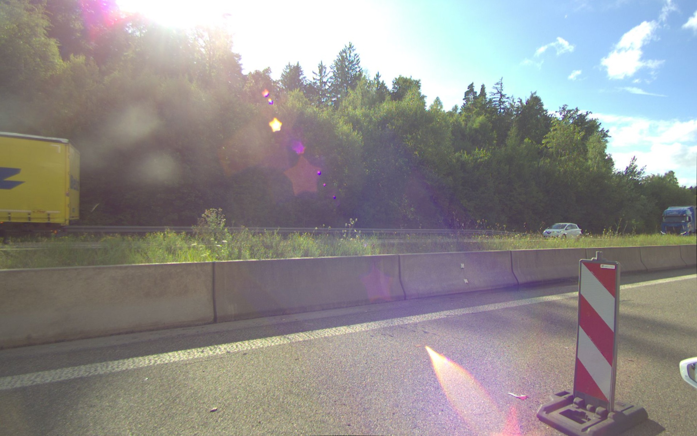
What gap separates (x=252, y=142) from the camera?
91.9 feet

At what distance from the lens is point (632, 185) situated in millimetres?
66345

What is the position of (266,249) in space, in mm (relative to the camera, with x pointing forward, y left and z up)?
(6206, 1470, -486)

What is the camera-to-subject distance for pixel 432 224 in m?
37.0

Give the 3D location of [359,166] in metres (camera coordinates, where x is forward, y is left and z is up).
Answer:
(32.21, -0.72, 4.71)

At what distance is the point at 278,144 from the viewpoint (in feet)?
90.2

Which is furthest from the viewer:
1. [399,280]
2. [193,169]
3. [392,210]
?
[392,210]

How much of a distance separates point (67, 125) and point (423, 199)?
30252mm

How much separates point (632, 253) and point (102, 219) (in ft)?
63.8

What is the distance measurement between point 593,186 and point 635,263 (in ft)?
148

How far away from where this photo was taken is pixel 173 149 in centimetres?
2310

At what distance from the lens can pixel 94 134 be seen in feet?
70.2

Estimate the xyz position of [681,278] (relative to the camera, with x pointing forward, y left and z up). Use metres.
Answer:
(9.98, -9.23, -1.54)

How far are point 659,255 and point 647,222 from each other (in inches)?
2540

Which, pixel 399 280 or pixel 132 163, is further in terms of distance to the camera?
pixel 132 163

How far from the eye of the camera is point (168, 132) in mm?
23229

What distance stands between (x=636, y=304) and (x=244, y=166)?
26.2m

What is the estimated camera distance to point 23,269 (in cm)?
427

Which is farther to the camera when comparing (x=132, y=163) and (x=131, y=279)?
(x=132, y=163)

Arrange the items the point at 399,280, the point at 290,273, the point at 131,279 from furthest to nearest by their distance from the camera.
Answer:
the point at 399,280, the point at 290,273, the point at 131,279

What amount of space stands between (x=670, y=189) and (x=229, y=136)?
8084cm

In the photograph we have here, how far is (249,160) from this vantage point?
1063 inches

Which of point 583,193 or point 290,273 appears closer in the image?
point 290,273
